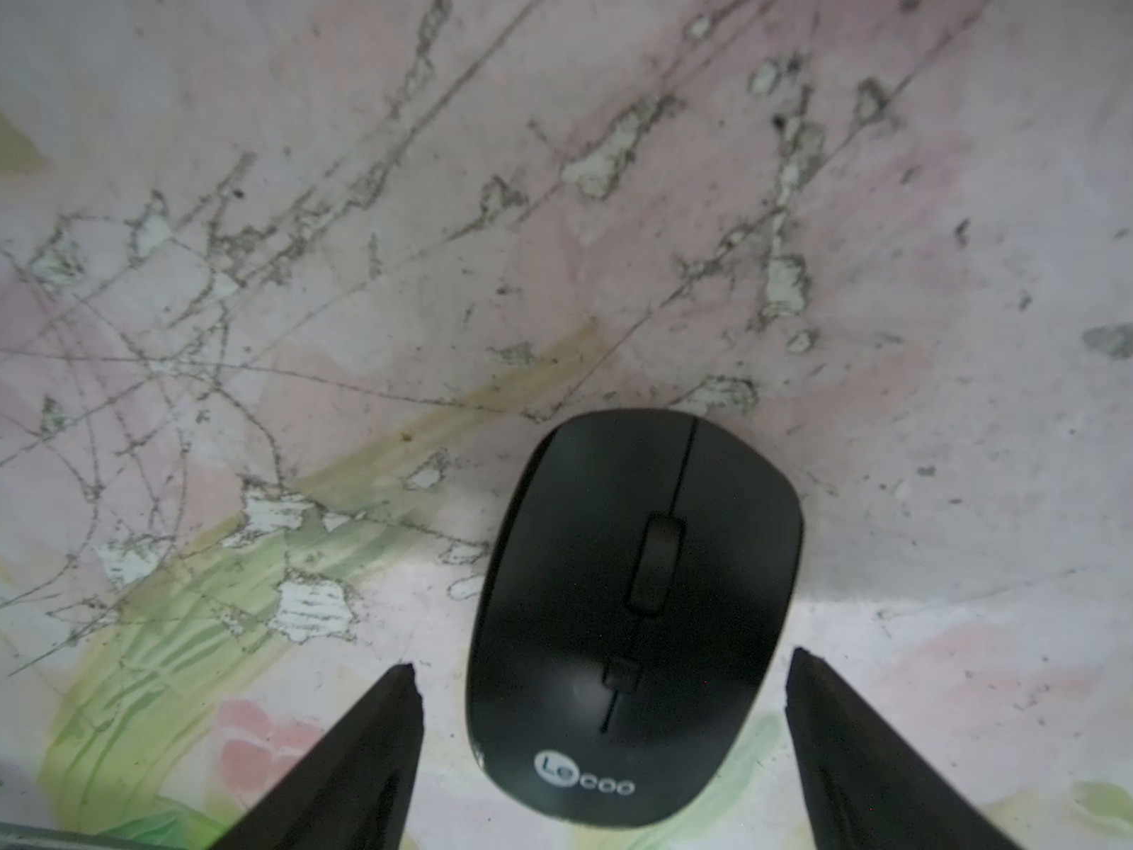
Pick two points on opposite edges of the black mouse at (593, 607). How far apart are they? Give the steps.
True span ≈ 5.6 cm
Opposite edges: (487, 573), (768, 663)
Span in the image = √((768 − 487)² + (663 − 573)²) = 295 px
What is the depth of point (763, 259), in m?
0.085
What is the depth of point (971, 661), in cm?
11.3
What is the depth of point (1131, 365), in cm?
8.6
